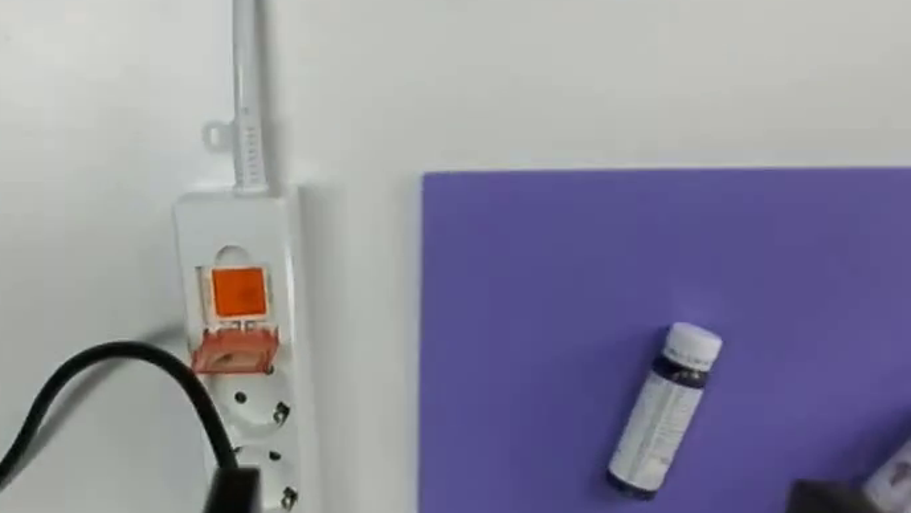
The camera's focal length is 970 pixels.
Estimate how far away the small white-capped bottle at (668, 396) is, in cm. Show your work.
True size ≈ 7.9 cm
Edges: (626, 492), (700, 327)
Apparent size = √((700 − 626)² + (492 − 327)²) = 181 px
Depth = focal length × true size ÷ apparent size = 970 × 7.9 ÷ 181 = 42.3 cm
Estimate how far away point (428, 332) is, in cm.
43.7
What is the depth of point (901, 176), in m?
0.398
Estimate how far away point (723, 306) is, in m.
0.421
